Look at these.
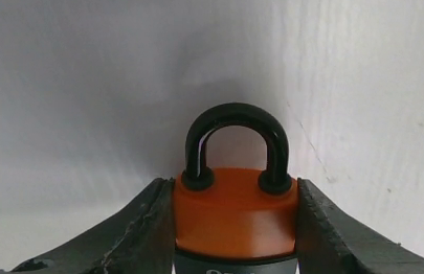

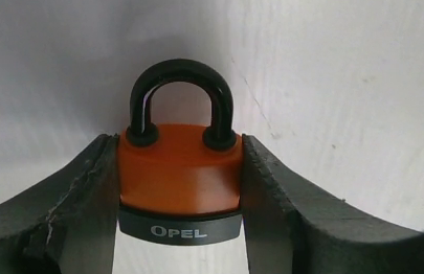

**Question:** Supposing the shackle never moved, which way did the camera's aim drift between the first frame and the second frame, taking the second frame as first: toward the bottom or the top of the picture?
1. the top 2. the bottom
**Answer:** 1. the top

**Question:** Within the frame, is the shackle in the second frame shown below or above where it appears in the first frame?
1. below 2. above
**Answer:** 2. above

